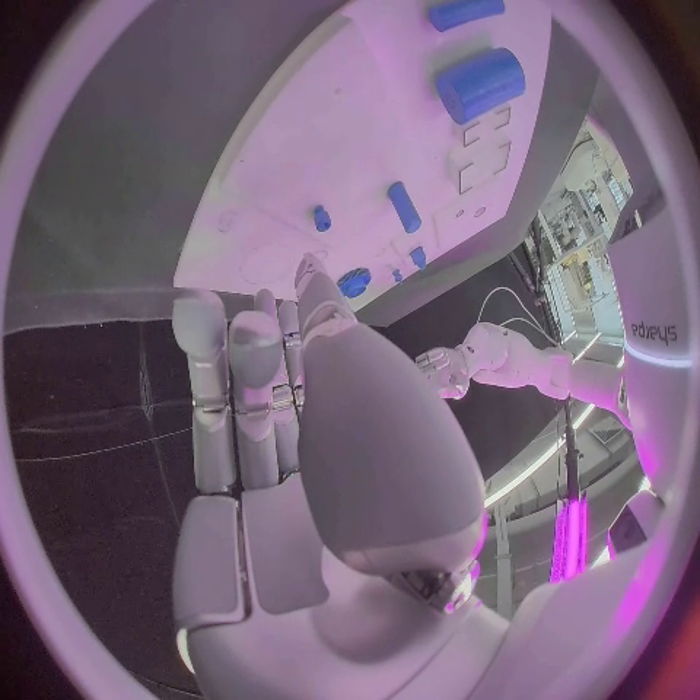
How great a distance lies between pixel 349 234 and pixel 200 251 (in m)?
0.155

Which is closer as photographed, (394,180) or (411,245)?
(394,180)

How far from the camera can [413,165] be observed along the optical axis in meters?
0.146

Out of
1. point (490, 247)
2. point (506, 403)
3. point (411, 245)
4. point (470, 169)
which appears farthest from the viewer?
point (506, 403)

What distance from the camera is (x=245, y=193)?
11.0 cm

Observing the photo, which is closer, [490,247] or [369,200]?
[369,200]

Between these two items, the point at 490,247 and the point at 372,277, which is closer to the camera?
the point at 372,277

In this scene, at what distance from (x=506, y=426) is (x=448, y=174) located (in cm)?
117.4

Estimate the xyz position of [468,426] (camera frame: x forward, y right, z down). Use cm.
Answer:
(91.9, 69.5, 34.2)

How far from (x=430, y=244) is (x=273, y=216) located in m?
0.265

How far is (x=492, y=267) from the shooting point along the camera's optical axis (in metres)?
0.648

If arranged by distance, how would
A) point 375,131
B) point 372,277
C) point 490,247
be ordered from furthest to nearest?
point 490,247
point 372,277
point 375,131

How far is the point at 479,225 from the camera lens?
11.31 inches

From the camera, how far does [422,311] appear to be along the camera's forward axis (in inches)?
32.26

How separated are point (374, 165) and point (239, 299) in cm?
20.4

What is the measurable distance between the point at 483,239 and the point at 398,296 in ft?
0.860

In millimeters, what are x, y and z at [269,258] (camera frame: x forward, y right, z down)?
(196, -80, -78)

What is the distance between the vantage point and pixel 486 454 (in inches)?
35.10

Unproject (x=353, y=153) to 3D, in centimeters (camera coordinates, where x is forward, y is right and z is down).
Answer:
(12.0, 0.8, -11.8)

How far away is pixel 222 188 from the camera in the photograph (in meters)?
0.097

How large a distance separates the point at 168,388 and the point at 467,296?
1.195 metres

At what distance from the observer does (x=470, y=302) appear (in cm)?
71.0

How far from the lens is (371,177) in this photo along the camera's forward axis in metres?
0.147
